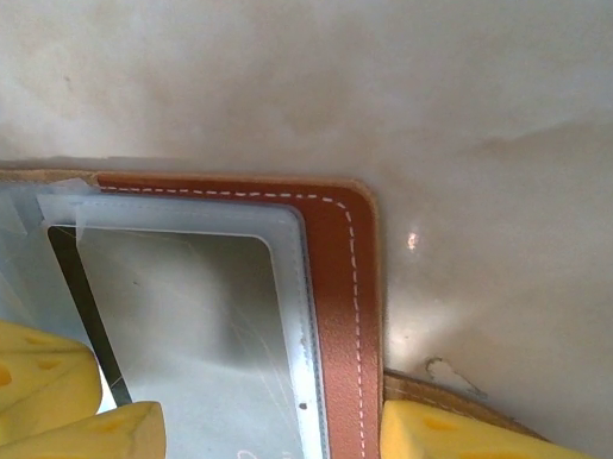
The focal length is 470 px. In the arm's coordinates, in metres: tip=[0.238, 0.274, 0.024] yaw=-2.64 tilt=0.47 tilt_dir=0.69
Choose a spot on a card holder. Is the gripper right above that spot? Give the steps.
Card holder: at (313, 228)
Spot straight below the gripper: (290, 395)
Error right in the picture ≈ 0.002 m
Error up in the picture ≈ 0.040 m
Picture right, in the arm's axes = (cos(yaw), sin(yaw)) = (cos(-2.64), sin(-2.64)) = (-0.877, -0.481)
Picture up, in the arm's axes = (-sin(yaw), cos(yaw)) = (0.481, -0.877)
Move = error right × picture right + error up × picture up = 0.002 × (-0.877, -0.481) + 0.040 × (0.481, -0.877) = (0.017, -0.036) m
Target = tip + move = (0.238, 0.274) + (0.017, -0.036) = (0.255, 0.238) m
Length of the move = √(0.017² + (-0.036)²) = 0.040 m
Lined up (within 0.02 m)? 0.040 ≥ 0.02, so no
